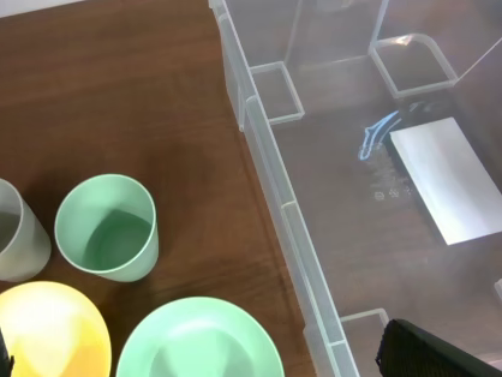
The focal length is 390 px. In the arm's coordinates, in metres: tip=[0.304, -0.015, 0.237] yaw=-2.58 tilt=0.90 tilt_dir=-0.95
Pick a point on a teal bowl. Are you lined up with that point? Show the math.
Teal bowl: at (201, 372)
Going straight down, the gripper lands at: (216, 373)
Error right in the image ≈ -0.013 m
Error up in the image ≈ 0.001 m
Image right, in the arm's axes = (cos(yaw), sin(yaw)) = (cos(-2.58), sin(-2.58)) = (-0.846, -0.533)
Image up, in the arm's axes = (-sin(yaw), cos(yaw)) = (0.533, -0.846)
Move = error right × image right + error up × image up = -0.013 × (-0.846, -0.533) + 0.001 × (0.533, -0.846) = (0.012, 0.006) m
Target = tip + move = (0.304, -0.015) + (0.012, 0.006) = (0.316, -0.009) m
Length of the move = √(0.012² + 0.006²) = 0.013 m
Lined up (within 0.02 m)? 0.013 < 0.02, so yes
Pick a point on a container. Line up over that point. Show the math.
Container: at (377, 73)
Going straight down, the gripper lands at: (216, 373)
Error right in the image ≈ 0.183 m
Error up in the image ≈ 0.306 m
Image right, in the arm's axes = (cos(yaw), sin(yaw)) = (cos(-2.58), sin(-2.58)) = (-0.846, -0.533)
Image up, in the arm's axes = (-sin(yaw), cos(yaw)) = (0.533, -0.846)
Move = error right × image right + error up × image up = 0.183 × (-0.846, -0.533) + 0.306 × (0.533, -0.846) = (0.008, -0.356) m
Target = tip + move = (0.304, -0.015) + (0.008, -0.356) = (0.312, -0.371) m
Length of the move = √(0.008² + (-0.356)²) = 0.356 m
Lined up to begin with (within 0.02 m)? 0.356 ≥ 0.02, so no
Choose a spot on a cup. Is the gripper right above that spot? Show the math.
Cup: at (107, 240)
Going straight down, the gripper lands at: (216, 373)
Error right in the image ≈ -0.100 m
Error up in the image ≈ 0.115 m
Image right, in the arm's axes = (cos(yaw), sin(yaw)) = (cos(-2.58), sin(-2.58)) = (-0.846, -0.533)
Image up, in the arm's axes = (-sin(yaw), cos(yaw)) = (0.533, -0.846)
Move = error right × image right + error up × image up = -0.100 × (-0.846, -0.533) + 0.115 × (0.533, -0.846) = (0.146, -0.044) m
Target = tip + move = (0.304, -0.015) + (0.146, -0.044) = (0.450, -0.059) m
Length of the move = √(0.146² + (-0.044)²) = 0.152 m
Lined up (within 0.02 m)? 0.152 ≥ 0.02, so no
